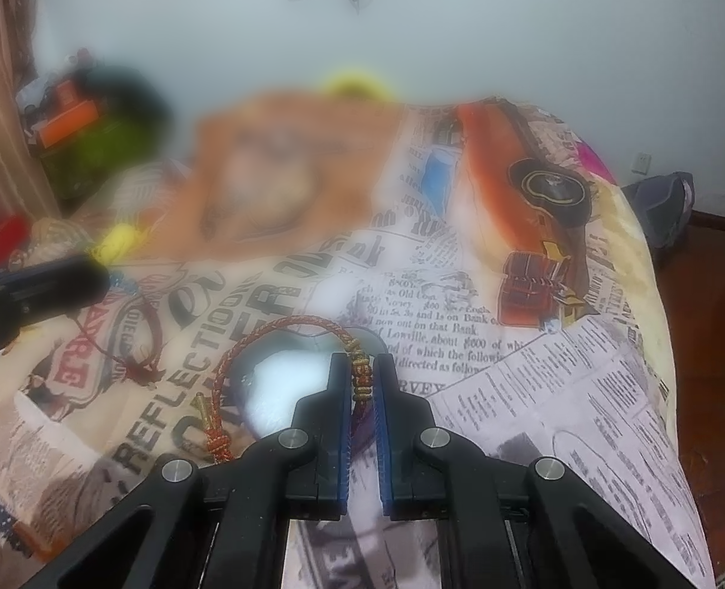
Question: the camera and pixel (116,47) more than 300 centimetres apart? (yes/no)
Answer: no

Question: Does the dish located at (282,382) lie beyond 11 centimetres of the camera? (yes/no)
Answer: yes

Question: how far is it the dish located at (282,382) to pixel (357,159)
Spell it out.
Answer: forty-one centimetres

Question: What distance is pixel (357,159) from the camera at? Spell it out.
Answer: fifty-four centimetres

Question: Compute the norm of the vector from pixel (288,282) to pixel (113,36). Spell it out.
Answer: one hundred eighty-five centimetres

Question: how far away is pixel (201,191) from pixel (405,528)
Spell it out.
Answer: sixty centimetres

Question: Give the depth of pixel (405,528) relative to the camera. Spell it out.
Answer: sixteen centimetres

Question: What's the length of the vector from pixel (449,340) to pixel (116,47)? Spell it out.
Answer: one hundred ninety-six centimetres

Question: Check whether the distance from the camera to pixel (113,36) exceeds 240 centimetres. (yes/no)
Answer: no

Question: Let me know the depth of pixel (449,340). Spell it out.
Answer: twenty-six centimetres

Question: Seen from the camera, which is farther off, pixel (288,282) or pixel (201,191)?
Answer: pixel (201,191)

